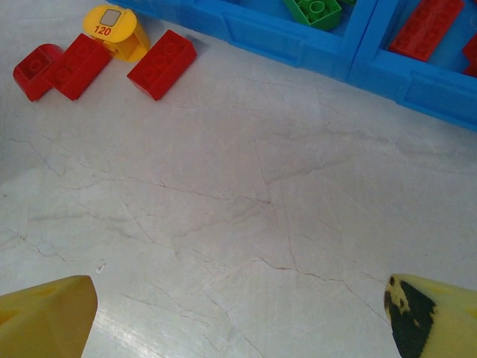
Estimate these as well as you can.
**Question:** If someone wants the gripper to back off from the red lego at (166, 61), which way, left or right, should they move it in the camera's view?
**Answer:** right

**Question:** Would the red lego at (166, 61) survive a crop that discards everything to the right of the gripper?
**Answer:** yes

